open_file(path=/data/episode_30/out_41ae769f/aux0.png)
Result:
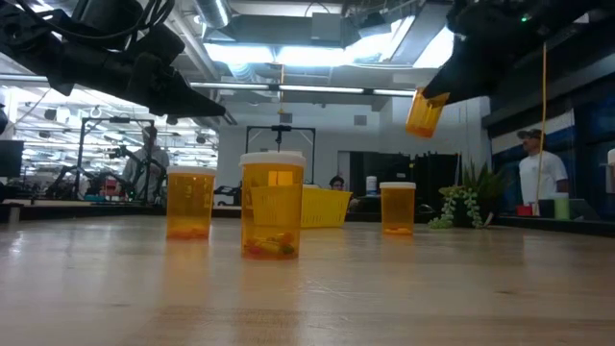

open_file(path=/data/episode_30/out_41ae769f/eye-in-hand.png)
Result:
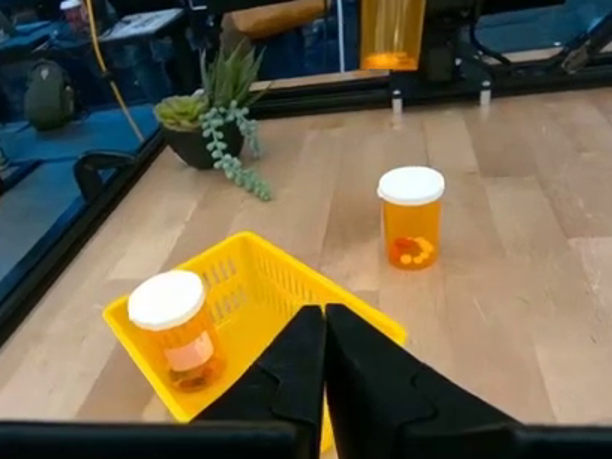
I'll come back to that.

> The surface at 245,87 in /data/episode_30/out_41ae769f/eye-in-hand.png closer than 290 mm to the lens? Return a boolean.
False
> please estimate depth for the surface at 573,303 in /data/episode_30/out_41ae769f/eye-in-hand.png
322 mm
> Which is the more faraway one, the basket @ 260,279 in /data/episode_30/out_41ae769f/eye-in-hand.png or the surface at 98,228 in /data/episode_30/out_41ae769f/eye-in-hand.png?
The surface at 98,228 in /data/episode_30/out_41ae769f/eye-in-hand.png
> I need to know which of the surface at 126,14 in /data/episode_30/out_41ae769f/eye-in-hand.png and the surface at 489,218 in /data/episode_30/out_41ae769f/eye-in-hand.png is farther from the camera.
The surface at 126,14 in /data/episode_30/out_41ae769f/eye-in-hand.png
